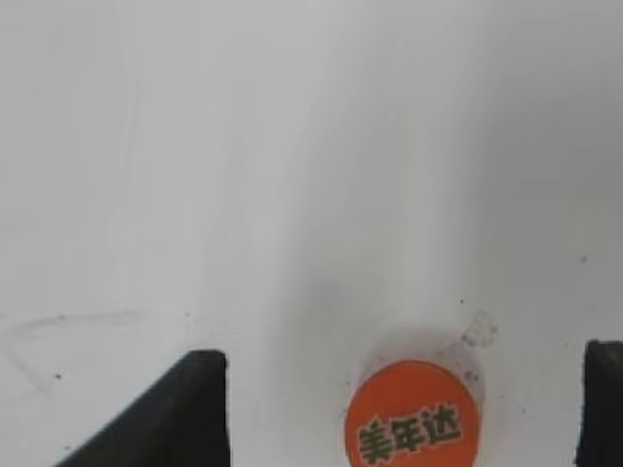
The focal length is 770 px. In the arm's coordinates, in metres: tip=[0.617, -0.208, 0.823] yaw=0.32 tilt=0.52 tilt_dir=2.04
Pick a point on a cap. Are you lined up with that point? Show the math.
Cap: at (407, 433)
Where the gripper would land: (417, 387)
Error right in the picture ≈ -0.002 m
Error up in the picture ≈ -0.009 m
Picture right, in the arm's axes = (cos(yaw), sin(yaw)) = (cos(0.32), sin(0.32)) = (0.949, 0.315)
Picture up, in the arm's axes = (-sin(yaw), cos(yaw)) = (-0.315, 0.949)
Move = error right × picture right + error up × picture up = -0.002 × (0.949, 0.315) + (-0.009) × (-0.315, 0.949) = (0.001, -0.009) m
Goal = tip + move = (0.617, -0.208) + (0.001, -0.009) = (0.618, -0.217) m
Length of the move = √(0.001² + (-0.009)²) = 0.009 m
Lined up (within 0.02 m)? 0.009 < 0.02, so yes
